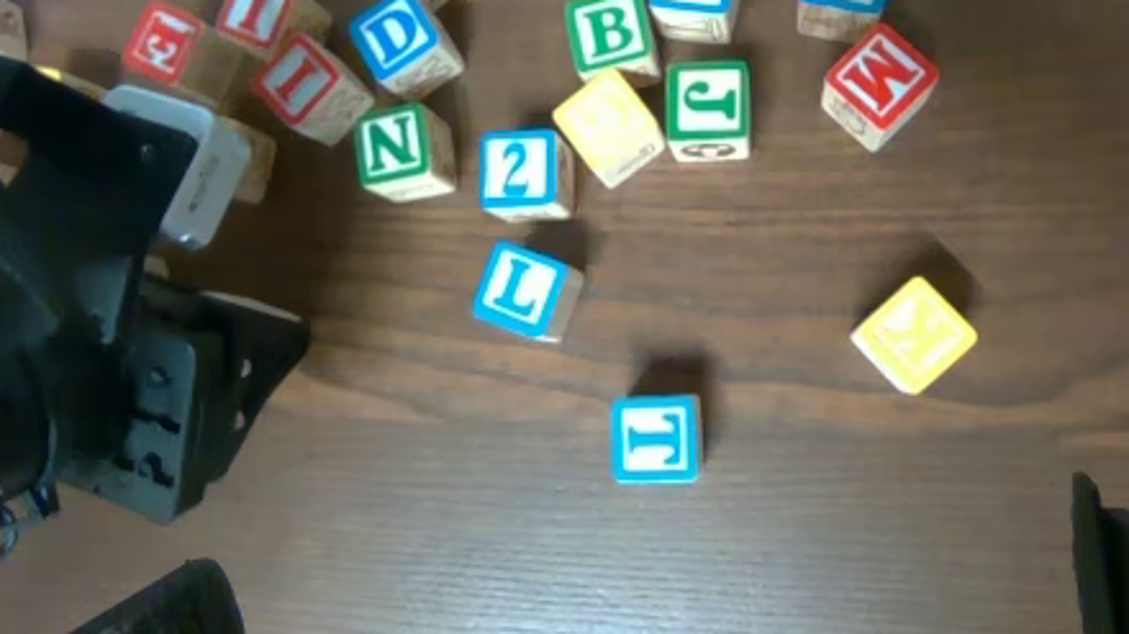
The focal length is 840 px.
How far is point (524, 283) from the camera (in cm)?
31.5
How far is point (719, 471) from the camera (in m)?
0.327
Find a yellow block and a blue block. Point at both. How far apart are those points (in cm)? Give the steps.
Yellow block: pixel (606, 124), depth ≈ 31.5 cm
Blue block: pixel (653, 419), depth ≈ 30.2 cm
Offset across the image ≈ 11.1 cm
Depth offset = 31.5 - 30.2 = 1.3 cm
Straight-line distance = √(offset across the image² + depth offset²) = √(11.1² + 1.3²) = 11.2 cm
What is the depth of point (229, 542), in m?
0.359
